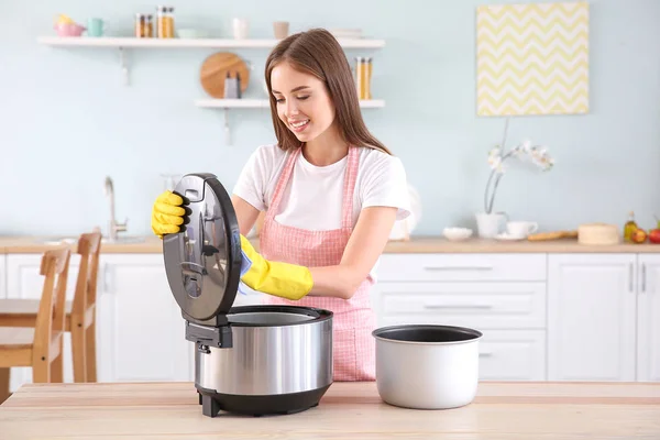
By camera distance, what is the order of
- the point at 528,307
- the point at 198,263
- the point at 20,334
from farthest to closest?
the point at 528,307
the point at 20,334
the point at 198,263

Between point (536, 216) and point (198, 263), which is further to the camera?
point (536, 216)

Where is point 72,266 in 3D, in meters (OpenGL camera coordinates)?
(-1.13, -0.21, -4.19)

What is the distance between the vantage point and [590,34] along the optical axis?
464cm

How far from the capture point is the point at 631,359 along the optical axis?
166 inches

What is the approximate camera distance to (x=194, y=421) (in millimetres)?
1595

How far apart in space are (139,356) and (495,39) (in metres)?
2.26

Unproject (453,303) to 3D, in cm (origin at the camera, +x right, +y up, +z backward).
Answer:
(54, -36, -419)

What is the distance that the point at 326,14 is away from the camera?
4645 millimetres

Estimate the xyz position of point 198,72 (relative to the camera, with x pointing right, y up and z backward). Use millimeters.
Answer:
(-641, 721, -4645)

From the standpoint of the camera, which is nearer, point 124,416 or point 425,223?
point 124,416

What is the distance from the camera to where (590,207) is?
4707 mm

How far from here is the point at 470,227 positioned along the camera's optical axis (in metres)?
4.71

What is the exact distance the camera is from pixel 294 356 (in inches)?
62.3

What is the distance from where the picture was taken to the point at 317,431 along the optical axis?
5.04 feet

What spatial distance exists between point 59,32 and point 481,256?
2206 mm

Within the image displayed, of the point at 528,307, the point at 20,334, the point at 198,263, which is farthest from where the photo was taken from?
the point at 528,307

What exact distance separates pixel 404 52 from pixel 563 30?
0.78 metres

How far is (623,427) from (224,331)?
0.67m

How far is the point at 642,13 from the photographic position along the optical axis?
4641 millimetres

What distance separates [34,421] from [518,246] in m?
2.90

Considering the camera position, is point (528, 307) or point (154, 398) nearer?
point (154, 398)

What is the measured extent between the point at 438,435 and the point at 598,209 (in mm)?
3423
